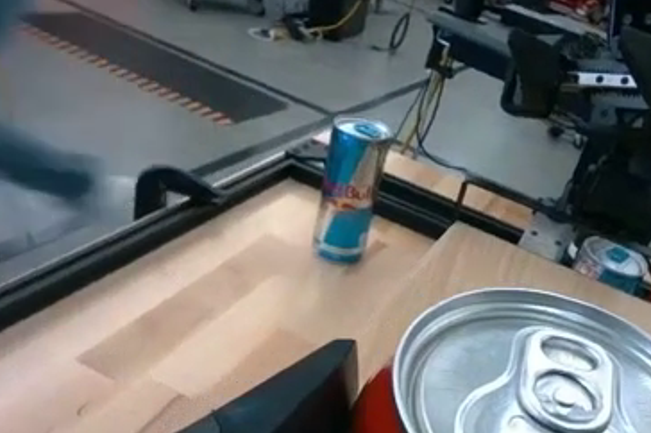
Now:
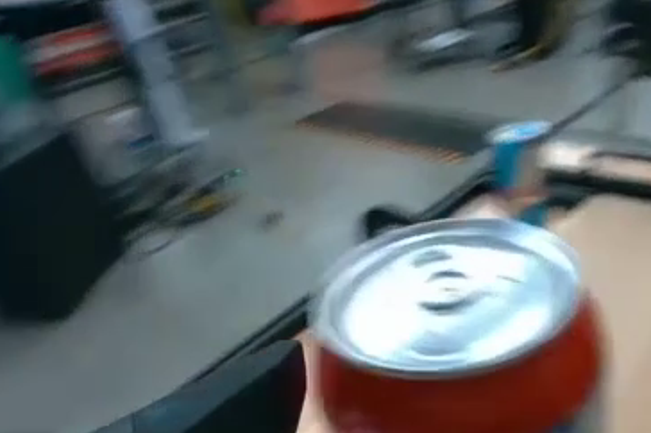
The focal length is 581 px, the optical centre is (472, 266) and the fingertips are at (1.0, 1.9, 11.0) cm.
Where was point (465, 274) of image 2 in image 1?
[593, 391]
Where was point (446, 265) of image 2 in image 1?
[577, 368]
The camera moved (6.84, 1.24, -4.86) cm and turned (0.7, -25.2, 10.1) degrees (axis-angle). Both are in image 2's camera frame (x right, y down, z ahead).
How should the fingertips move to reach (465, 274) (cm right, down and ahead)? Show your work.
In image 1: (593, 391)
Lens distortion: small
Corrected for the turn = (593, 391) rotated by (-0.7, 25.2, -10.1) degrees = (937, 374)
Disparity in x = 937 - 465 = 472 px
Pixels from centre = 937 - 472 = 465 px
Depth = (focal length · move right - pixels from centre · move ahead) / disparity = (581 · 6.84 - 465 · (-4.86)) / 472 = (3974.04 - (-2259.9)) / 472 = 6233.94 / 472 = 13.2 cm
Right of the camera = (x - centre x) · depth / focal length = (465 - 472) · 13.2 / 581 = -0.2 cm
Down from the camera = (y - centre y) · depth / focal length = (274 - 266) · 13.2 / 581 = 0.2 cm
Offset = (right, down, depth) - fingertips = (-0.2, 0.2, 13.2) - (1.0, 1.9, 11.0) = (-1.2, -1.7, 2.2) cm
Between the fingers? no
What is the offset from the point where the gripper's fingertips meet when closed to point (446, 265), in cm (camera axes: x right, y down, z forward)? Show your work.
In image 1: (577, 368)
Lens distortion: small
Corrected for the turn = (577, 368) rotated by (-0.7, 25.2, -10.1) degrees = (908, 348)
Disparity in x = 908 - 446 = 462 px
Pixels from centre = 908 - 472 = 436 px
Depth = (focal length · move right - pixels from centre · move ahead) / disparity = (581 · 6.84 - 436 · (-4.86)) / 462 = (3974.04 - (-2118.96)) / 462 = 6093 / 462 = 13.2 cm
Right of the camera = (x - centre x) · depth / focal length = (446 - 472) · 13.2 / 581 = -0.6 cm
Down from the camera = (y - centre y) · depth / focal length = (265 - 266) · 13.2 / 581 = 0.0 cm
Offset = (right, down, depth) - fingertips = (-0.6, 0.0, 13.2) - (1.0, 1.9, 11.0) = (-1.6, -1.9, 2.2) cm
Between the fingers? no
